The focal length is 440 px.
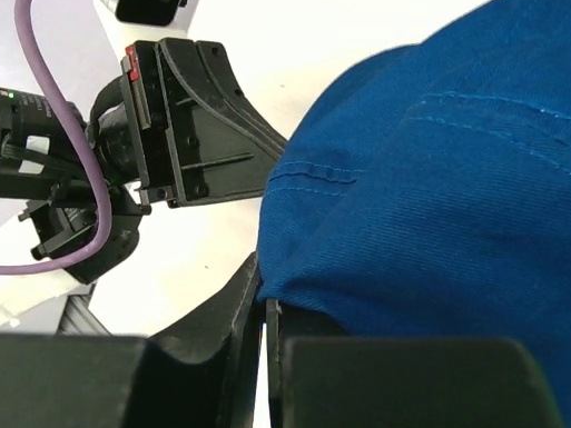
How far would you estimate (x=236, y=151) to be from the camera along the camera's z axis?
25.7 cm

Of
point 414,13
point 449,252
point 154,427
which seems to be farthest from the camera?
point 414,13

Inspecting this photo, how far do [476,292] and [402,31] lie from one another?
1.653 feet

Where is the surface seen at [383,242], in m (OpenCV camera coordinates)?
(0.021, 0.006, 0.092)

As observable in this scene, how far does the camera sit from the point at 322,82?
58.3 cm

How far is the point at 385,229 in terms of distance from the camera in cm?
9.3

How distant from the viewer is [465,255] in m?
0.090

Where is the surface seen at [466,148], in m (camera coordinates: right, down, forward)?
(0.040, -0.015, 0.096)

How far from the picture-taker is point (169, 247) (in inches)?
28.30

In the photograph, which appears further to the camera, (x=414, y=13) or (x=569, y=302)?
(x=414, y=13)

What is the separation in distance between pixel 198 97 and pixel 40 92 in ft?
1.803

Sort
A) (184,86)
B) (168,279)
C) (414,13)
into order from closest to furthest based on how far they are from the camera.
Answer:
(184,86) → (414,13) → (168,279)

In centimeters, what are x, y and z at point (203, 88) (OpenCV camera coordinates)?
(-4.9, -7.5, 26.0)

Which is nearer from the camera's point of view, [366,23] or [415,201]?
[415,201]

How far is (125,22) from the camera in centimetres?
26.8

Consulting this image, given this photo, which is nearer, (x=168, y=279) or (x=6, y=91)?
(x=6, y=91)

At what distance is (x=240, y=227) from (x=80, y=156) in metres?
0.364

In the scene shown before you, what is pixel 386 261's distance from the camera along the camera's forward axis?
92 millimetres

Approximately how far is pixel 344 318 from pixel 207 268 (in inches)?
23.17

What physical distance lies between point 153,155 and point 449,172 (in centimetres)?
21.5

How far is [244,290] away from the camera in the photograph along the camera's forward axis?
10.7 centimetres

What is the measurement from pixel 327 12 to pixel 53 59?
42.7 cm

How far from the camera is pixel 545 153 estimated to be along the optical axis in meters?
0.090
